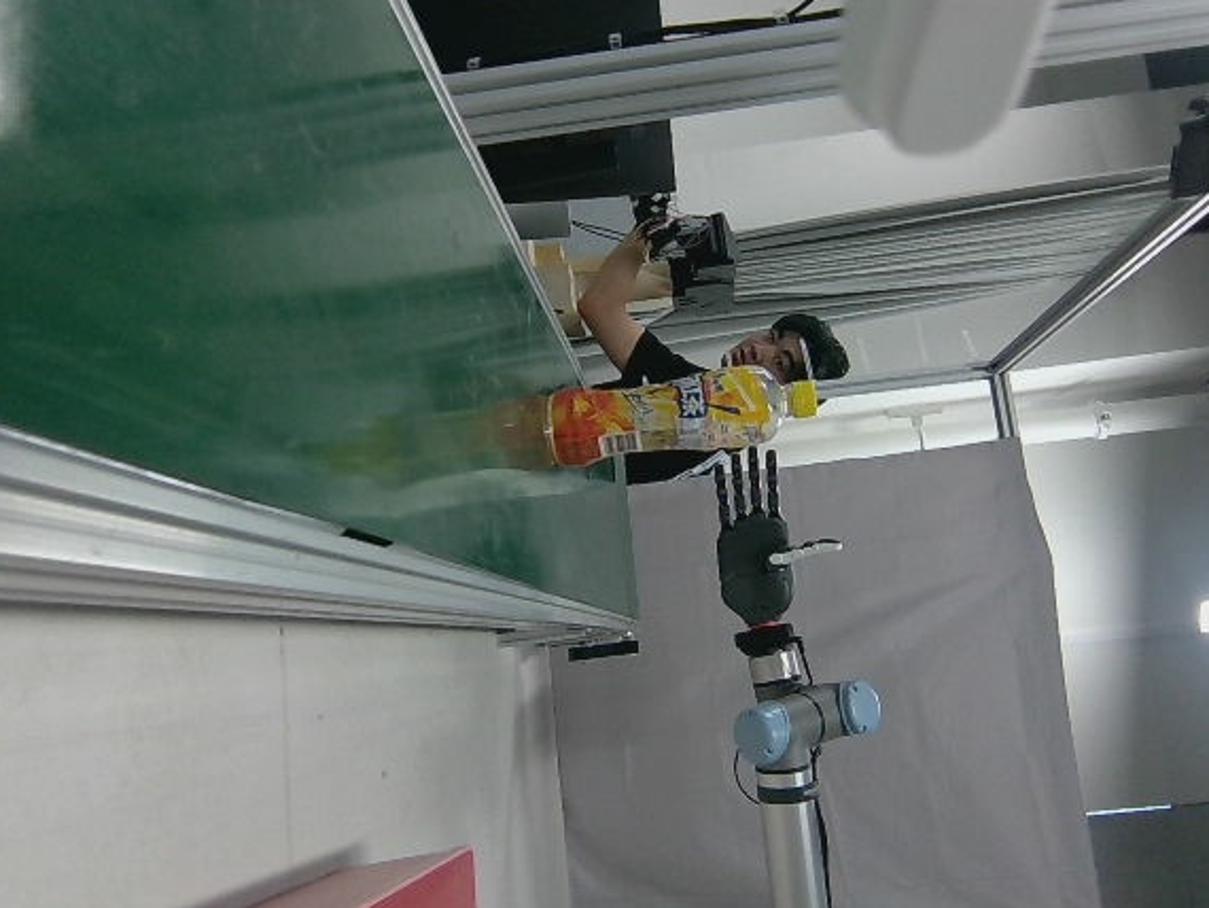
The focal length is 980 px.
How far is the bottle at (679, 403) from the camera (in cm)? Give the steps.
Real size ≈ 6.1 cm
Opposite edges: (677, 379), (684, 448)
Size in the image = √((684 − 677)² + (448 − 379)²) = 69 px
Depth = focal length × real size ÷ size in the image = 980 × 6.1 ÷ 69 = 86.6 cm
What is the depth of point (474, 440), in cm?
50.3
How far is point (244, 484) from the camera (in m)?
0.24
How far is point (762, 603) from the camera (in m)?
1.46
